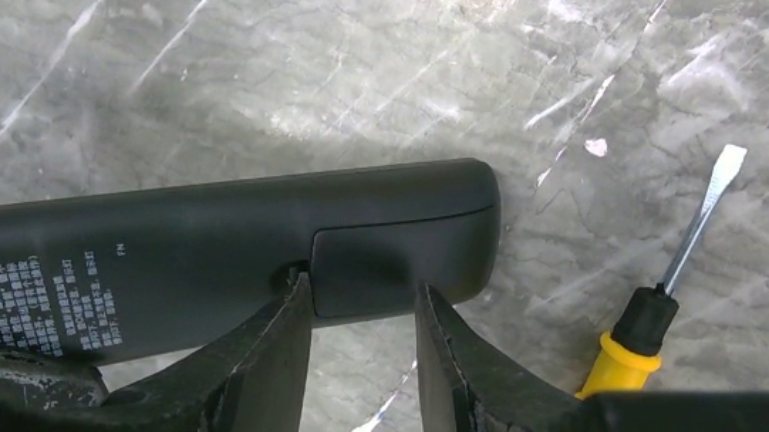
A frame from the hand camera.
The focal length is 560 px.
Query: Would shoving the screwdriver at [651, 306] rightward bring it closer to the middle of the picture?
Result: no
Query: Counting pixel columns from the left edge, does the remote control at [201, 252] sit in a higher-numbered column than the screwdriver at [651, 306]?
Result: no
